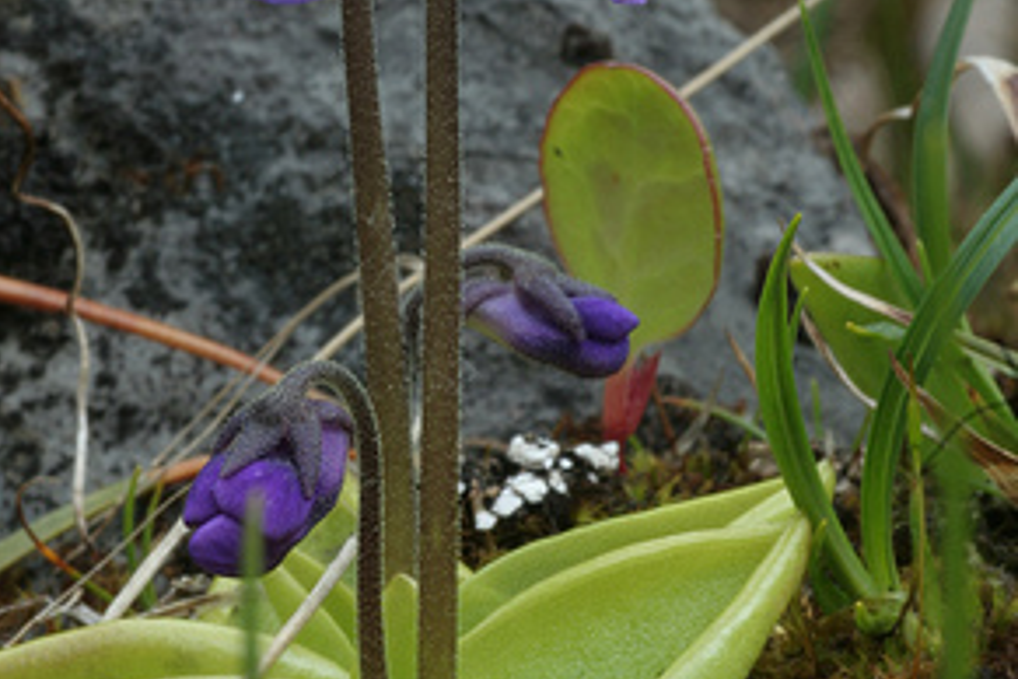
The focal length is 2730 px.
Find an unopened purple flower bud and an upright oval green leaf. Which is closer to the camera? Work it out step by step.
Unopened purple flower bud: pixel (267, 484), depth ~ 13.3 cm
Upright oval green leaf: pixel (634, 197), depth ~ 16.5 cm
Compare the depths: 13.3 < 16.5
Closer to the camera: unopened purple flower bud
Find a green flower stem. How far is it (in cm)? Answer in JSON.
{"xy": [439, 383], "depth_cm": 14.1}
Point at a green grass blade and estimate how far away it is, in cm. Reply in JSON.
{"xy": [795, 428], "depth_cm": 15.0}
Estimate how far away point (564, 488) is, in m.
0.172
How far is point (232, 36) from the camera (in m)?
0.198
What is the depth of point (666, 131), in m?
0.162
